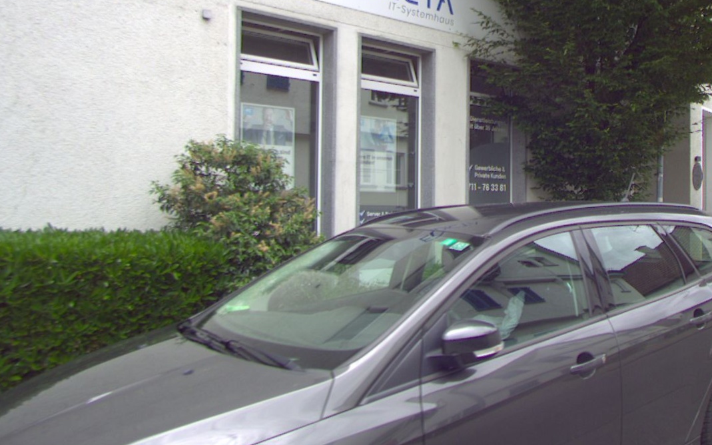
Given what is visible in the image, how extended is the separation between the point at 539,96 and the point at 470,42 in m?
1.31

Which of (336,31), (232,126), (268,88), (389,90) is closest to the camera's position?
(232,126)

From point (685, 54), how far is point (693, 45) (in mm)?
320

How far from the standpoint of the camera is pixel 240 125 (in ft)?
20.9

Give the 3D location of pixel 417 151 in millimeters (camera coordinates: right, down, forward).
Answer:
(747, -823, 7926)

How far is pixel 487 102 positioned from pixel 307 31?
269cm

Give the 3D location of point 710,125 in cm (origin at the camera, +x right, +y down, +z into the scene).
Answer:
(714, -187, 1248)

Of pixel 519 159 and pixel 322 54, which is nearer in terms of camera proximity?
pixel 322 54

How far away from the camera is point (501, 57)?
819 cm

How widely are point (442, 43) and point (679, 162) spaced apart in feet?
19.8

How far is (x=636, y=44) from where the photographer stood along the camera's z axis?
7.94 meters

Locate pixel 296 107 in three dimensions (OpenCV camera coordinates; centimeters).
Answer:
(-63, -119, 720)

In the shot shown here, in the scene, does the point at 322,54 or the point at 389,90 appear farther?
the point at 389,90

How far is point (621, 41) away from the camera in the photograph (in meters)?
8.47

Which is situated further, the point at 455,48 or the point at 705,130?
the point at 705,130

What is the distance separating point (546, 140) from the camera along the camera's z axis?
8113mm

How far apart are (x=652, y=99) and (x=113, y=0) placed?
5.73 m

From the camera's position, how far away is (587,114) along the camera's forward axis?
25.3 feet

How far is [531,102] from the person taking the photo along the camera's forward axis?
28.4 feet

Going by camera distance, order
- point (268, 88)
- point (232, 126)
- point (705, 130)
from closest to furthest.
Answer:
point (232, 126) → point (268, 88) → point (705, 130)

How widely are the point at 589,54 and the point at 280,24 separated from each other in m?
3.59

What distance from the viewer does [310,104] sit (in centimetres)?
1981

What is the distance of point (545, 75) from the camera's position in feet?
27.1
